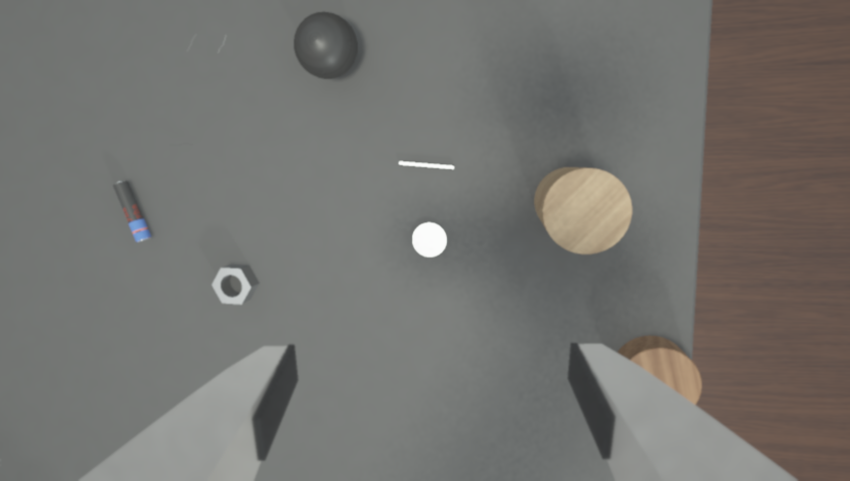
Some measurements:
> Quick one: lateral offset from the jaws to the nut?
Options: 0.147 m right | 0.147 m left
0.147 m left
> To line the hand up with the driver bit, how far left or right, and how far up or down?
0.003 m left, 0.013 m up.
> What's the lateral misalignment of the cylinder located at (x=665, y=364) relative to the jaws?
Options: 0.144 m left | 0.144 m right
0.144 m right
> Which way is the battery from the gripper, left or right?
Options: right | left
left
> In the end effector's frame, what displacement reaches the cylinder located at (x=583, y=208)?
Options: 0.076 m right, 0.009 m up, 0.128 m forward | 0.076 m left, 0.009 m up, 0.128 m forward
0.076 m right, 0.009 m up, 0.128 m forward
> where's the ball from the tool tip, lateral vertical and depth
Options: 0.062 m left, 0.087 m up, 0.206 m forward | 0.062 m right, 0.087 m down, 0.206 m forward | 0.062 m right, 0.087 m up, 0.206 m forward | 0.062 m left, 0.087 m down, 0.206 m forward
0.062 m left, 0.087 m up, 0.206 m forward
> In which direction and by how much should the end effector translate sideways to align with the surface at (x=368, y=427)?
Options: 0.045 m right | 0.045 m left
0.045 m left
> How much more must the gripper move forward for its fingers to be level with the coin?
Options: 0.212 m | 0.106 m
0.212 m
